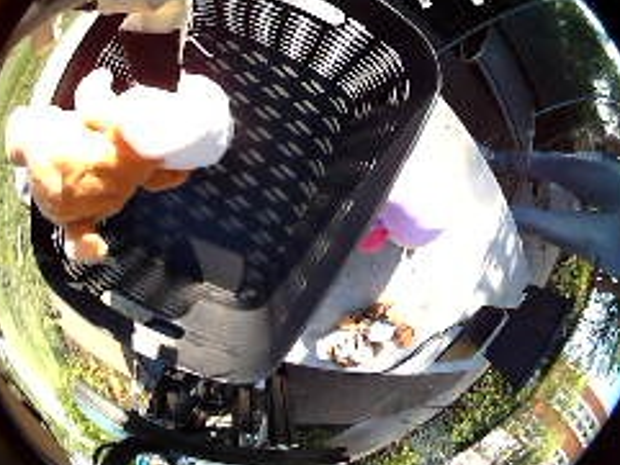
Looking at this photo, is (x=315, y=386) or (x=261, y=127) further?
(x=315, y=386)

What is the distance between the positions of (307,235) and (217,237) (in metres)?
0.126

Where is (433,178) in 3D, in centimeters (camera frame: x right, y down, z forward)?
(14.3, -6.0, 19.5)

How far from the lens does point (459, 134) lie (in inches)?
11.17

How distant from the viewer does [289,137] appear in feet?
0.731

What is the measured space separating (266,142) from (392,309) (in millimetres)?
379

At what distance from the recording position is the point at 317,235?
0.618 ft

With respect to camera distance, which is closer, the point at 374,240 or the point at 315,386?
the point at 374,240

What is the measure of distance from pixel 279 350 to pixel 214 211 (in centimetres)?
18.0

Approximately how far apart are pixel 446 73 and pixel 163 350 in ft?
4.702

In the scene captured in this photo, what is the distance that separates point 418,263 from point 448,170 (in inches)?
7.24

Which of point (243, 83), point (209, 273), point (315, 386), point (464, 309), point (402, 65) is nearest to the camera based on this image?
point (402, 65)

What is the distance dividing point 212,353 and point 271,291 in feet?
0.331

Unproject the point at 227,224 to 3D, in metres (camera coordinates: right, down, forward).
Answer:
(-0.108, -0.009, 0.243)

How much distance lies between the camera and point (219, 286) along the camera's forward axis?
26.7 cm

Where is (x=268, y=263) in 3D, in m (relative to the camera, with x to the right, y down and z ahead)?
(-0.058, 0.044, 0.271)

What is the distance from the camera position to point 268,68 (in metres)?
0.187

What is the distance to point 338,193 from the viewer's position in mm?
184

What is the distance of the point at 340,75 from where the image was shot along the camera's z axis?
0.190 metres

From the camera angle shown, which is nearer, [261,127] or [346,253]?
[346,253]

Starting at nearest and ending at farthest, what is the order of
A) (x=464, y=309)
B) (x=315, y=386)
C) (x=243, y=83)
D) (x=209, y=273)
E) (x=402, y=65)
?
(x=402, y=65), (x=243, y=83), (x=209, y=273), (x=464, y=309), (x=315, y=386)

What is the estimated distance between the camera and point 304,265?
188 mm

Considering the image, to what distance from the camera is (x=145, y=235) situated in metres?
0.221
